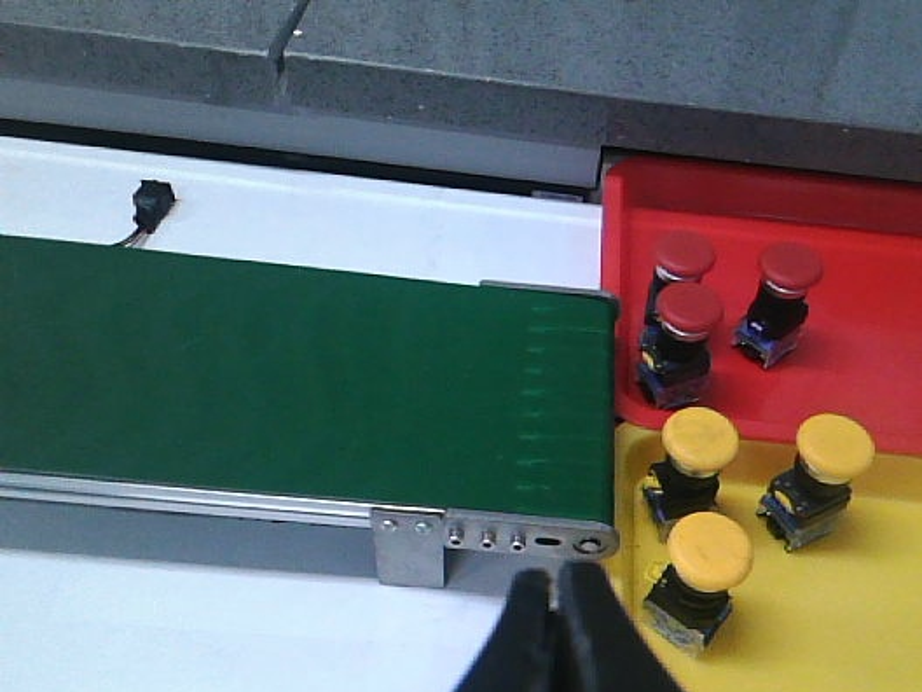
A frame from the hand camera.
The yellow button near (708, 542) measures 3.6 centimetres across.
